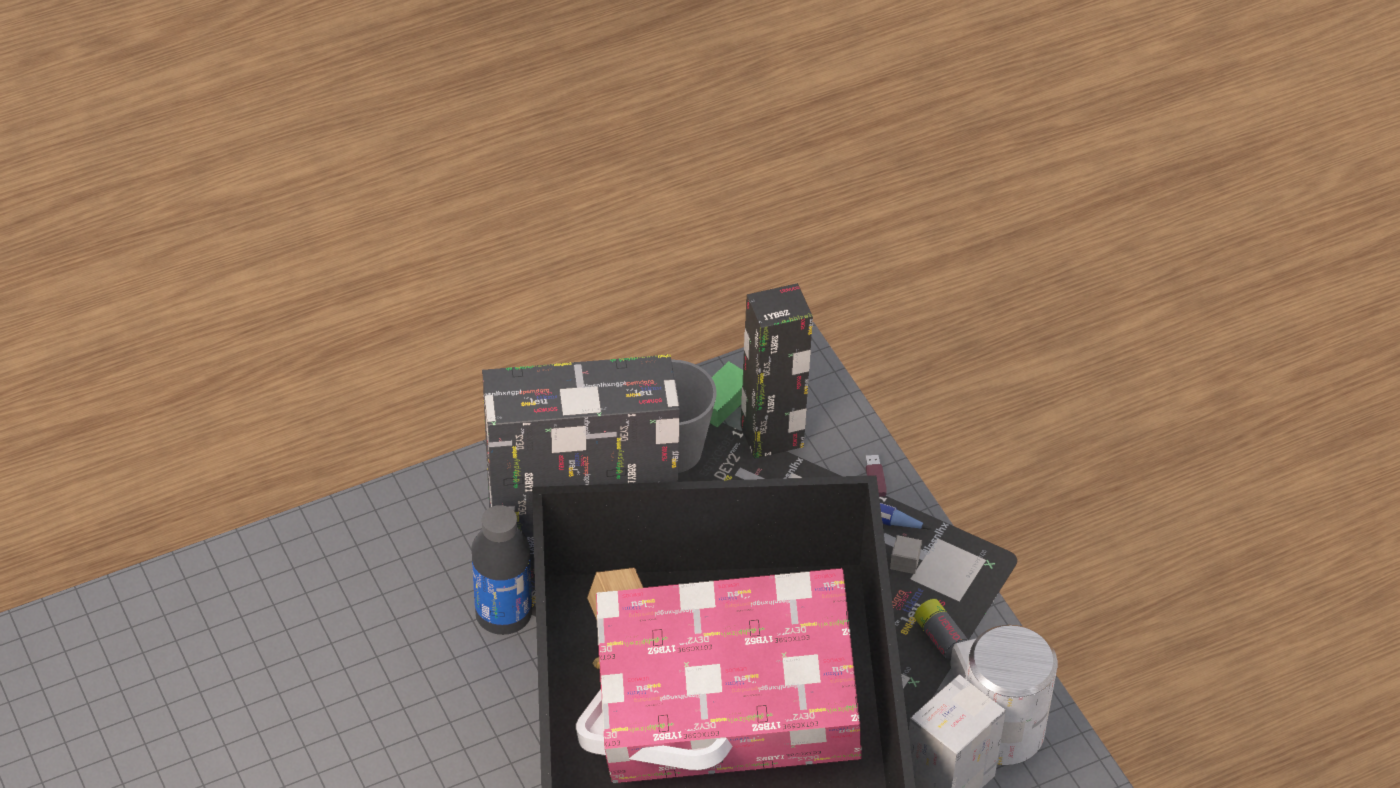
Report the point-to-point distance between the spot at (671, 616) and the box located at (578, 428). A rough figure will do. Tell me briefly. They're about 18 centimetres apart.
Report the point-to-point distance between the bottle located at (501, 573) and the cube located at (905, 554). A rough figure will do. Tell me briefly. They're about 37 centimetres apart.
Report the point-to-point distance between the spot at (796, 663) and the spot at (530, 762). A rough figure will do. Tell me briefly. They're about 25 centimetres apart.
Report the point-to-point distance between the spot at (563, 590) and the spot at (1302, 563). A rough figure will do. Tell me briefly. They're about 118 centimetres apart.
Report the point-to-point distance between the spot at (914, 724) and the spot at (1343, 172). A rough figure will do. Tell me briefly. They're about 170 centimetres apart.
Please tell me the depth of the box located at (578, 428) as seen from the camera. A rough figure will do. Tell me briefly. Roughly 261 centimetres from the viewpoint.
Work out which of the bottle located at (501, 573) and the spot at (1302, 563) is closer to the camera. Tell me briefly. Going with the bottle located at (501, 573).
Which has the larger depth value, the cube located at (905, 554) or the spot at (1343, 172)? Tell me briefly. The spot at (1343, 172), I'd say.
